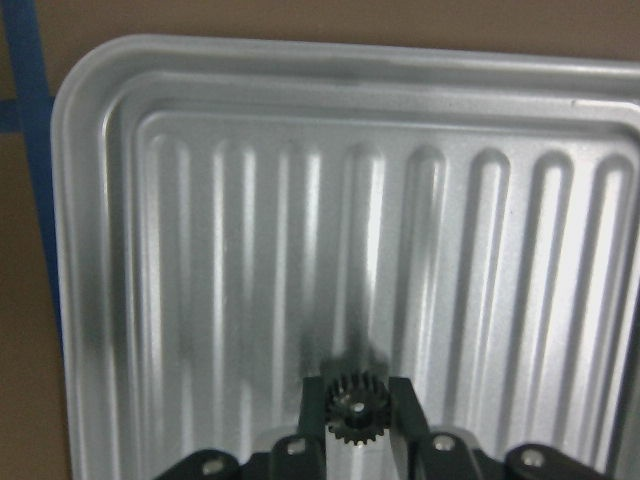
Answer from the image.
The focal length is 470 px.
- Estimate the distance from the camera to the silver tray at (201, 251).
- I'd estimate 15.0 cm.
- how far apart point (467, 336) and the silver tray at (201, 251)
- That's roughly 9.3 cm.
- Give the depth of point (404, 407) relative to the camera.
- Approximately 13.2 cm.
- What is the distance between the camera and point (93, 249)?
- 14.5 cm, roughly.
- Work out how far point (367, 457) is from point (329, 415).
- Approximately 4.7 cm.
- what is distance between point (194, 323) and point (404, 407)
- ~7.2 cm
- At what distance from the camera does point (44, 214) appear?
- Roughly 14.8 cm.
